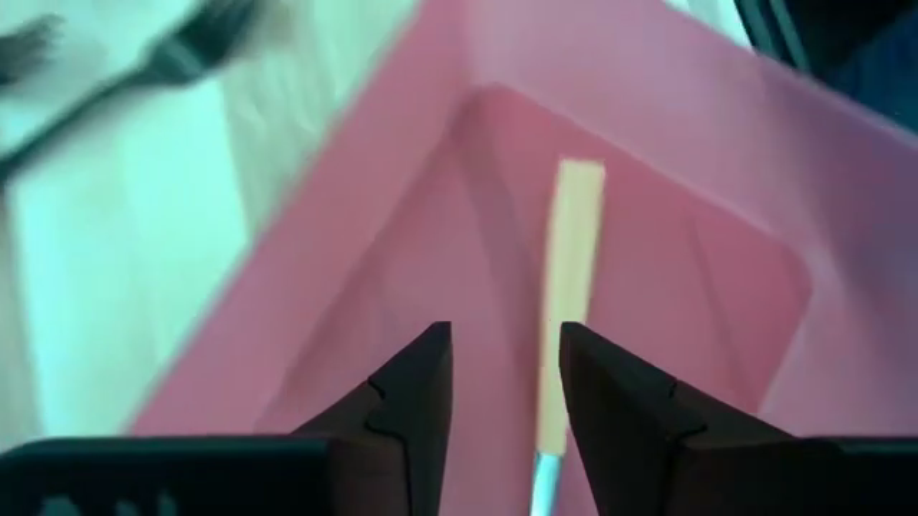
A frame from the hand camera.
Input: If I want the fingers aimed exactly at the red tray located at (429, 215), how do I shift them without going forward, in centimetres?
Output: left: 2.4 cm and up: 0.8 cm
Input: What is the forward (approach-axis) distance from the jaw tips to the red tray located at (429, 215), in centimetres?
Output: approximately 9.1 cm
